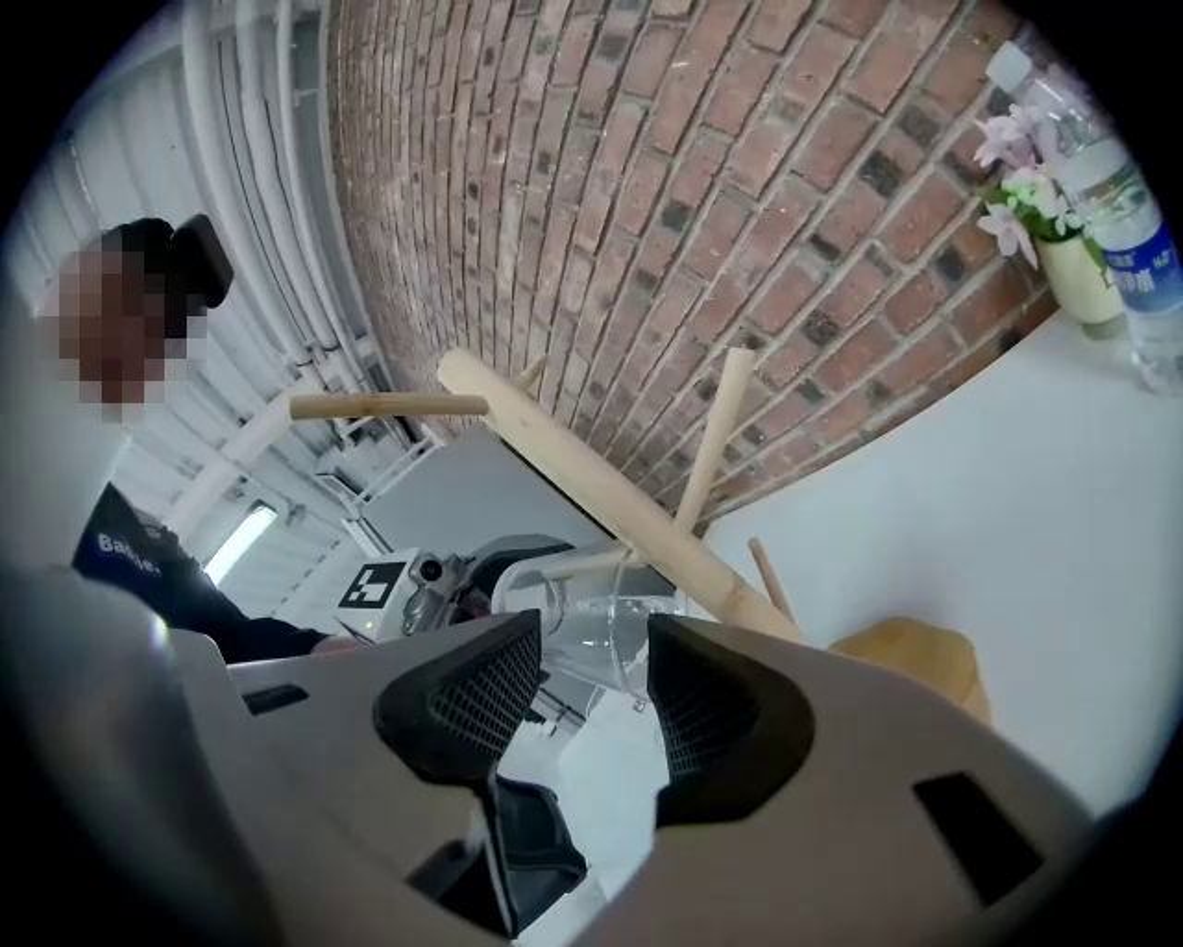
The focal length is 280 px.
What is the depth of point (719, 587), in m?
0.100
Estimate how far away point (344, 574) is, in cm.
272.1
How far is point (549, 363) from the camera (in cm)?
62.8
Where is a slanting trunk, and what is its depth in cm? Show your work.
Position in the image: (610, 489)
Edges: (601, 523), (633, 484)
Span in pixels = √((633 − 601)² + (523 − 484)²) = 50 px
Actual span ≈ 1.9 cm
Distance = focal length × actual span / span in pixels = 280 × 1.9 / 50 = 10.6 cm
